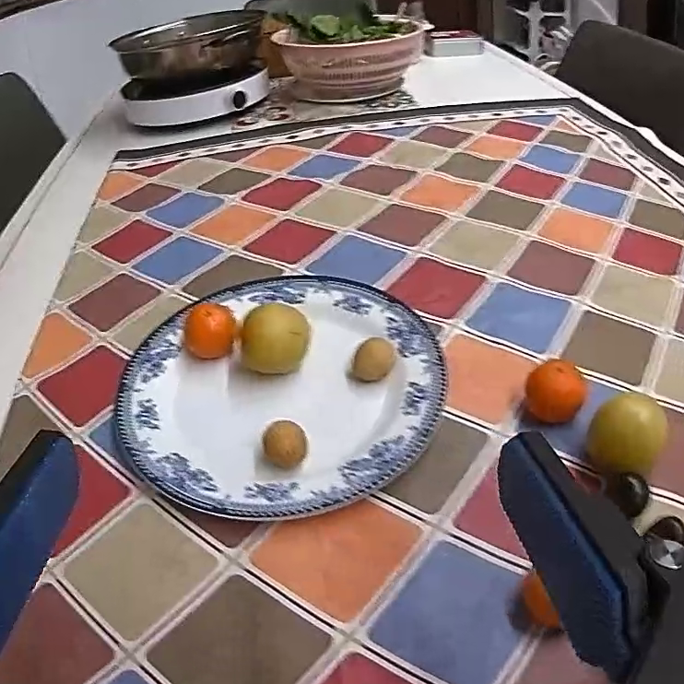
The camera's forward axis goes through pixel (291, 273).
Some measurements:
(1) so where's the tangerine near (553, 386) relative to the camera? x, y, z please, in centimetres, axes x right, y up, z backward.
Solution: (15.6, -6.1, -30.5)
